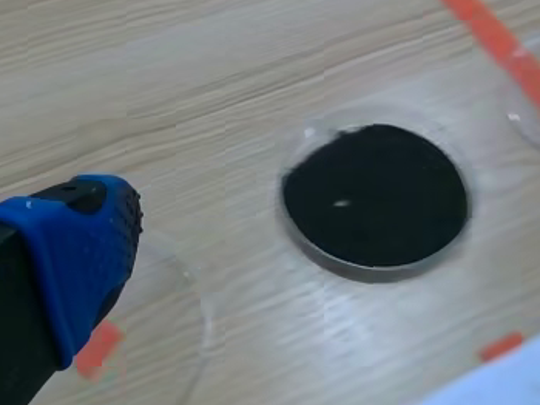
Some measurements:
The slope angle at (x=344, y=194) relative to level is 2 degrees.
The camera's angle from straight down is 34 degrees.
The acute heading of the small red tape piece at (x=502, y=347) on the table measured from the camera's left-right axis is 23 degrees.
